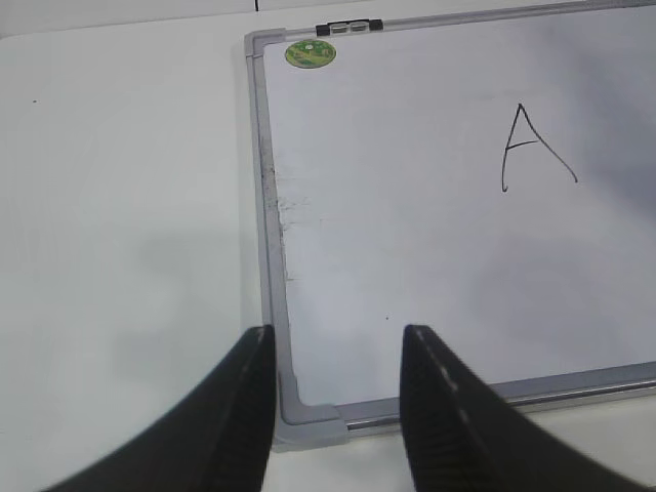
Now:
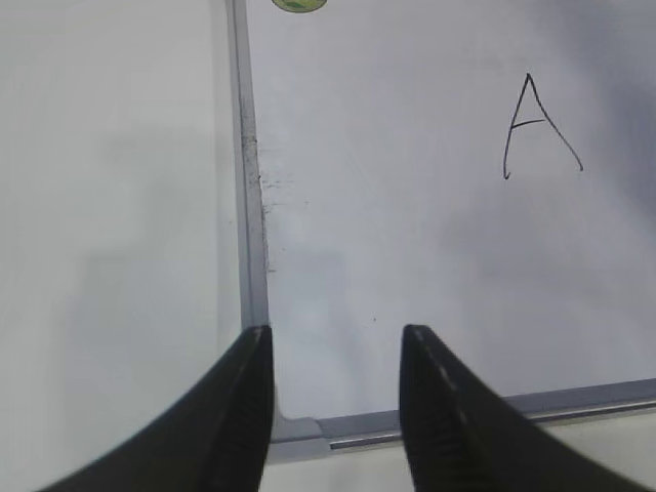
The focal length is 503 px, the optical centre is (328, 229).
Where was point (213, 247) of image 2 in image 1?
[238, 262]
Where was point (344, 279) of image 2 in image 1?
[357, 283]
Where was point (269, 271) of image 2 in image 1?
[288, 279]
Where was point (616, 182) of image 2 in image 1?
[610, 190]
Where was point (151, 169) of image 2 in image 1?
[183, 201]
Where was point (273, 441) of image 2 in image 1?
[290, 426]
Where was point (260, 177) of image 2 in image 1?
[278, 202]
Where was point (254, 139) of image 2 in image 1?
[272, 170]
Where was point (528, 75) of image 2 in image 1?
[520, 105]
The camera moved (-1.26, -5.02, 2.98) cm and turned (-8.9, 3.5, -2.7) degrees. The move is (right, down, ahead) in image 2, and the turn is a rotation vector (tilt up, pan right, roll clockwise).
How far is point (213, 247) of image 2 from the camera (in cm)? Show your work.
In image 1: (238, 262)
Lens distortion: small
Corrected for the turn = (238, 262) rotated by (8.9, -3.5, 2.7) degrees = (206, 179)
Shift in y = 179 - 247 = -68 px
Pixels from centre = 179 - 229 = -50 px
Depth = (focal length · move down - pixels from centre · move ahead) / shift = (503 · (-5.02) - (-50) · 2.98) / (-68) = (-2525.06 - (-149)) / (-68) = -2376.06 / (-68) = 34.9 cm
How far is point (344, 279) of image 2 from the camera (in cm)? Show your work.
In image 1: (357, 283)
Lens distortion: small
Corrected for the turn = (357, 283) rotated by (8.9, -3.5, 2.7) degrees = (325, 205)
Shift in y = 205 - 279 = -74 px
Pixels from centre = 205 - 229 = -24 px
Depth = (focal length · move down - pixels from centre · move ahead) / shift = (503 · (-5.02) - (-24) · 2.98) / (-74) = (-2525.06 - (-71.52)) / (-74) = -2453.54 / (-74) = 33.2 cm
